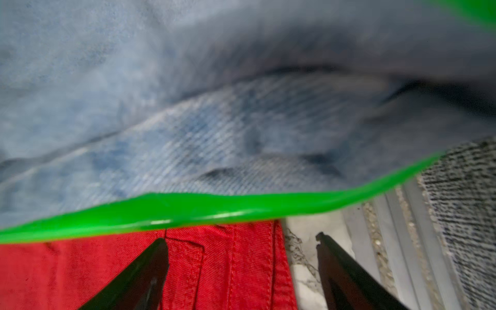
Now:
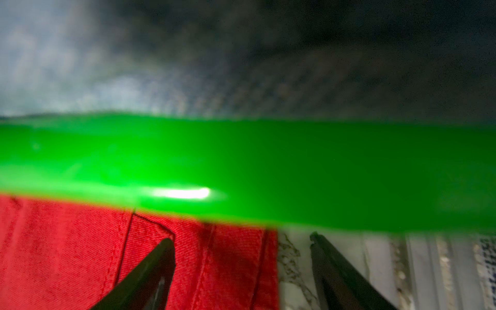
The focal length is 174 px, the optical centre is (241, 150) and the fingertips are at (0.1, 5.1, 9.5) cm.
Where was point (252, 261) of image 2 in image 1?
[267, 254]
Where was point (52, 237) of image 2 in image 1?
[95, 271]
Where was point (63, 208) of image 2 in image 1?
[101, 245]
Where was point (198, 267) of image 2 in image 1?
[226, 268]
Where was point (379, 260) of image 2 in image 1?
[359, 234]
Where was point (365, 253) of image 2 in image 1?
[348, 231]
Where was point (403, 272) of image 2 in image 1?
[378, 239]
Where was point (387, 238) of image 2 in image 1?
[363, 217]
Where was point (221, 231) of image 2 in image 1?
[240, 236]
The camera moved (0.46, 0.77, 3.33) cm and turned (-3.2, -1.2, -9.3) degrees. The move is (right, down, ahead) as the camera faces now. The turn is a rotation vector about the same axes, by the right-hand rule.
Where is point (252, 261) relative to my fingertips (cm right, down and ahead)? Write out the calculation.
Same point in image 1: (267, 254)
Lens distortion: small
Corrected for the turn = (267, 254) rotated by (3.2, 1.2, 9.3) degrees = (254, 244)
Parallax in y = 244 − 261 = -17 px
Pixels from centre = 244 − 150 = 94 px
Depth = (focal length × move down − pixels from centre × move ahead) / parallax = (174 × 0.77 − 94 × 3.33) / (-17) = (133.98 − 313.02) / (-17) = -179.04 / (-17) = 10.5 cm
Right of the camera ≈ 0.6 cm
Down from the camera ≈ 6.3 cm
From the fingertips = (right, down, depth) − fingertips = (0.6, 6.3, 10.5) − (0.1, 5.1, 9.5) = (0.5, 1.2, 1.0) cm
Is that point where the fingertips would close? maybe
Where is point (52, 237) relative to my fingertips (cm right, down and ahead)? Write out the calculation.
Same point in image 1: (95, 271)
Lens distortion: small
Corrected for the turn = (95, 271) rotated by (3.2, 1.2, 9.3) degrees = (90, 232)
Parallax in x = 90 − 52 = 38 px
Pixels from centre = 90 − 241 = -151 px
Depth = (focal length × move right − pixels from centre × move ahead) / parallax = (174 × 0.46 − (-151) × 3.33) / 38 = (80.04 − (-502.83)) / 38 = 582.87 / 38 = 15.3 cm
Right of the camera ≈ -16.7 cm
Down from the camera ≈ 7.2 cm
From the fingertips = (right, down, depth) − fingertips = (-16.7, 7.2, 15.3) − (0.1, 5.1, 9.5) = (-16.8, 2.1, 5.8) cm
Is that point where the fingertips would close? no
